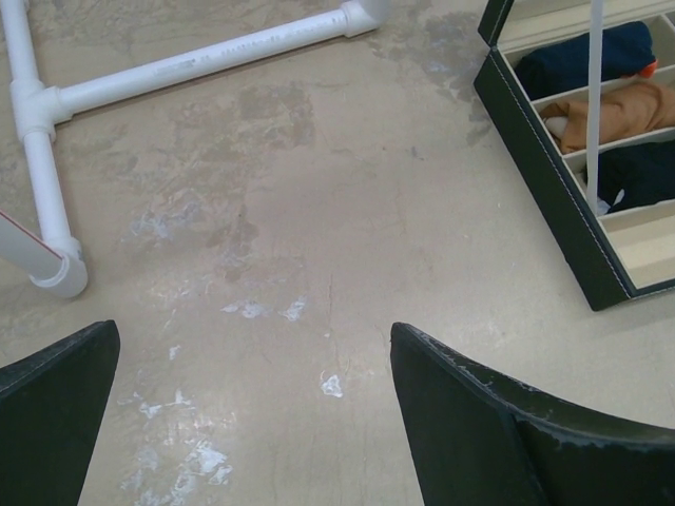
Prompt: If I wanted my jaws lined up with the black fabric garment at x=658, y=171, how far would I slide sideways? In inches, please.
Response: 12.4 to the right

Prompt: How much approach distance remains between the fingertips and the shallow black-framed box at x=639, y=252? In inches, please.
Response: 7.2

Prompt: Quick check: fingertips to the black fabric garment at x=658, y=171, along the approach axis, how far? In inches, please.
Response: 8.3

Prompt: Could you work out how far sideways the hand needs to shift to line up with the shallow black-framed box at x=639, y=252? In inches, please.
Response: 12.8 to the right

